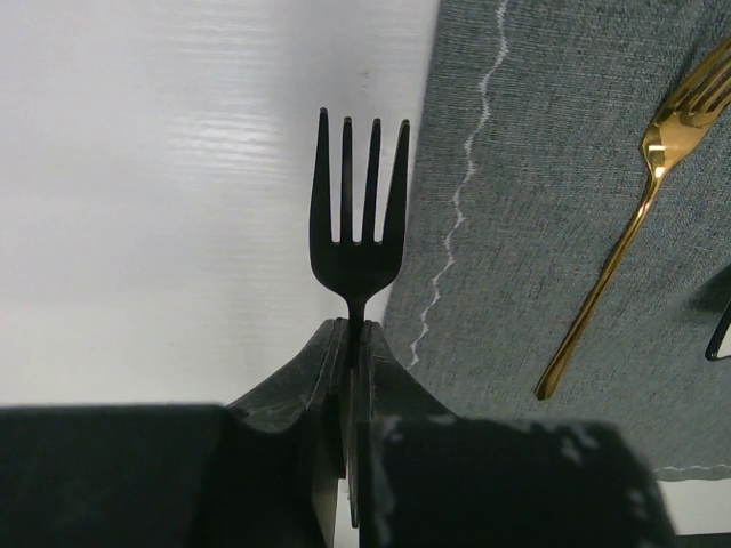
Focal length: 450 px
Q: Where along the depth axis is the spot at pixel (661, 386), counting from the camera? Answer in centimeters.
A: 27.6 cm
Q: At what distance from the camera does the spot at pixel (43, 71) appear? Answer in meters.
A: 0.138 m
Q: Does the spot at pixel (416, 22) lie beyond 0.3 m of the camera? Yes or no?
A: no
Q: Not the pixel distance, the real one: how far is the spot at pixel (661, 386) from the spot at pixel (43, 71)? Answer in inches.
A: 13.5 in
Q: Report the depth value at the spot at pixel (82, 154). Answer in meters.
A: 0.155 m
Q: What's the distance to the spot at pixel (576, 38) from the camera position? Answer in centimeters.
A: 14.3 cm
